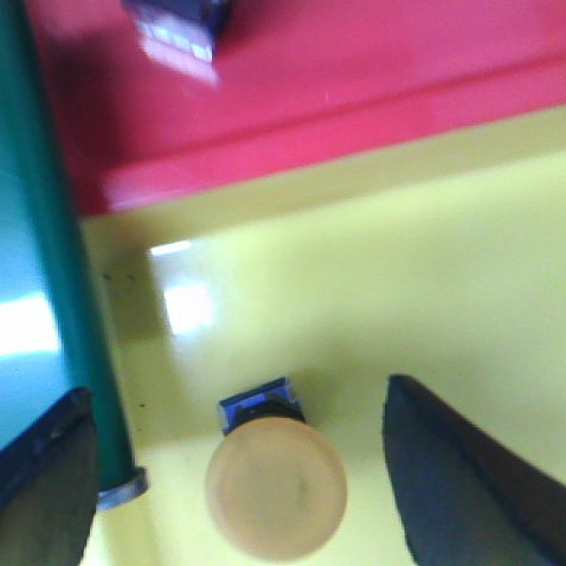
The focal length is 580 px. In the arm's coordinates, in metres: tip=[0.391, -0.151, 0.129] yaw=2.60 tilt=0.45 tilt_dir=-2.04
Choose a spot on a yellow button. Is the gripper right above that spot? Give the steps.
Yellow button: pixel (276, 477)
Going straight down, the gripper lands at: (256, 374)
Error right in the picture: about 0.005 m
Error up in the picture: about -0.020 m
Picture right, in the arm's axes = (cos(yaw), sin(yaw)) = (cos(2.60), sin(2.60)) = (-0.857, 0.516)
Picture up, in the arm's axes = (-sin(yaw), cos(yaw)) = (-0.516, -0.857)
Move = error right * picture right + error up * picture up = 0.005 * (-0.857, 0.516) + (-0.020) * (-0.516, -0.857) = (0.006, 0.020) m
New position = tip + move = (0.391, -0.151) + (0.006, 0.020) = (0.397, -0.131) m
Distance to move = sqrt(0.006^2 + 0.020^2) = 0.021 m
Lined up (within 0.02 m)? 0.021 >= 0.02, so no
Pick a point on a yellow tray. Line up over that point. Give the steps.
Yellow tray: pixel (449, 258)
Going straight down, the gripper lands at: (256, 374)
Error right in the picture: about 0.076 m
Error up in the picture: about 0.045 m
Picture right, in the arm's axes = (cos(yaw), sin(yaw)) = (cos(2.60), sin(2.60)) = (-0.857, 0.516)
Picture up, in the arm's axes = (-sin(yaw), cos(yaw)) = (-0.516, -0.857)
Move = error right * picture right + error up * picture up = 0.076 * (-0.857, 0.516) + 0.045 * (-0.516, -0.857) = (-0.088, 0.001) m
New position = tip + move = (0.391, -0.151) + (-0.088, 0.001) = (0.303, -0.150) m
Distance to move = sqrt((-0.088)^2 + 0.001^2) = 0.088 m
Lined up already (within 0.02 m)? 0.088 >= 0.02, so no
